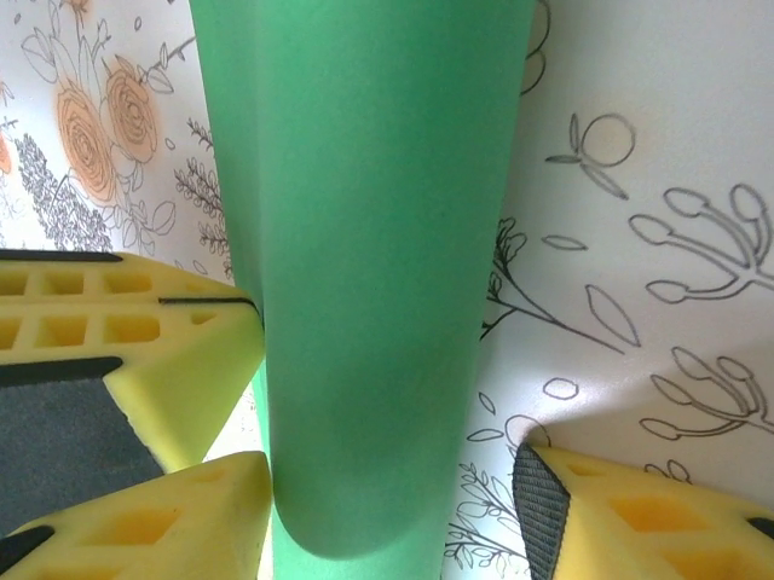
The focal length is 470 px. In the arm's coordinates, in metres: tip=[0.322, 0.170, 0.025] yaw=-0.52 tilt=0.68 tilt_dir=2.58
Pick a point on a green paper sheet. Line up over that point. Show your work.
Green paper sheet: at (382, 111)
Going straight down, the gripper lands at: (396, 469)
Gap right in the picture ≈ 0.007 m, ignoring height (the point only appears left of the landing spot because of the viewpoint)
Gap up in the picture ≈ 0.067 m
Picture right, in the arm's axes = (cos(yaw), sin(yaw)) = (cos(-0.52), sin(-0.52)) = (0.868, -0.497)
Picture up, in the arm's axes = (-sin(yaw), cos(yaw)) = (0.497, 0.868)
Move = gap right * picture right + gap up * picture up = 0.007 * (0.868, -0.497) + 0.067 * (0.497, 0.868) = (0.039, 0.055) m
Target = tip + move = (0.322, 0.170) + (0.039, 0.055) = (0.361, 0.225) m
Length of the move = sqrt(0.039^2 + 0.055^2) = 0.067 m
Lined up already (within 0.02 m)? 0.067 >= 0.02, so no
